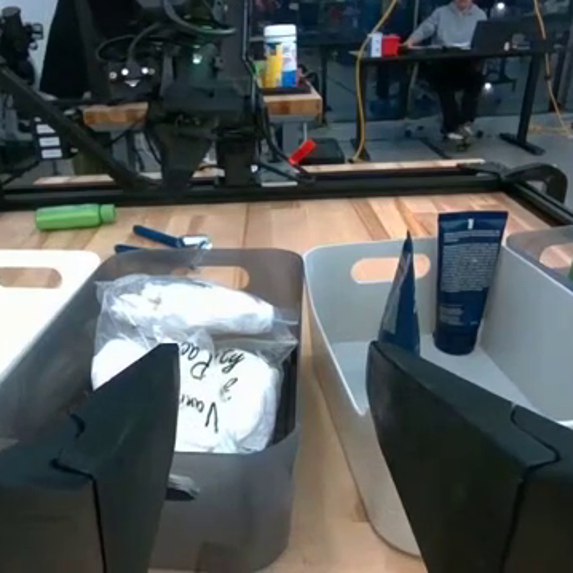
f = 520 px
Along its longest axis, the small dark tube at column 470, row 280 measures 10.2cm.
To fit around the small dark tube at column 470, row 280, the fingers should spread 3.7cm.
